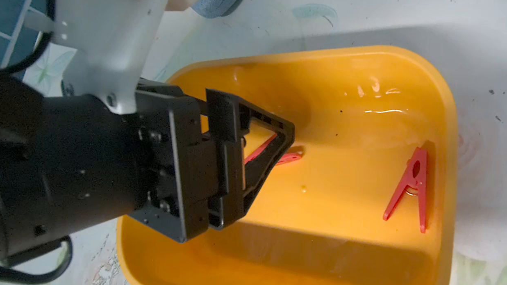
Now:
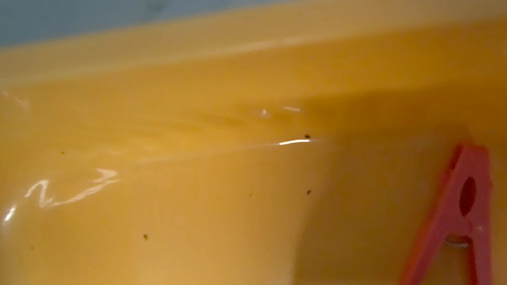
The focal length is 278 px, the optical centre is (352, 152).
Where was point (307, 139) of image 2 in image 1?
[343, 113]
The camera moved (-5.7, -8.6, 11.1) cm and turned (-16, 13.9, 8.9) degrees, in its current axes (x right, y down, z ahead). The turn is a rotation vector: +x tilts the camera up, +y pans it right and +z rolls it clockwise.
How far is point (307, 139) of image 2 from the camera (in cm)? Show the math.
In image 1: (343, 113)
Lens distortion: small
Without the rotation = (343, 113) rotated by (16, -13.9, -8.9) degrees = (256, 32)
Parallax in y = 32 - 139 = -107 px
Pixels from centre = 32 - 152 = -120 px
Depth = (focal length × move down - pixels from centre × move ahead) / parallax = (278 × (-8.6) - (-120) × 11.1) / (-107) = (-2390.8 - (-1332)) / (-107) = -1058.8 / (-107) = 9.9 cm
